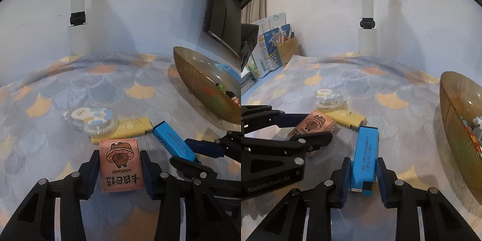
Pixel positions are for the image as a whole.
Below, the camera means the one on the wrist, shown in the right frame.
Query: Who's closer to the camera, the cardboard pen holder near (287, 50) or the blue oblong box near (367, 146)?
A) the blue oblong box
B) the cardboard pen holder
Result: A
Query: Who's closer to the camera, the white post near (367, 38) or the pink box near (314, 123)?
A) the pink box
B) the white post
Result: A
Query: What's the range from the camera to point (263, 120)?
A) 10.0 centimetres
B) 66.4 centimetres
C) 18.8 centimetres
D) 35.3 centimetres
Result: A
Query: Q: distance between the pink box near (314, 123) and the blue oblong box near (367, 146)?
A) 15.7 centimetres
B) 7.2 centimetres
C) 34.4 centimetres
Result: B
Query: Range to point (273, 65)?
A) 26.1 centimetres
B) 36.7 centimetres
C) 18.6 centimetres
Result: B
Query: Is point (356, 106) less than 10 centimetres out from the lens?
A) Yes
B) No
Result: B
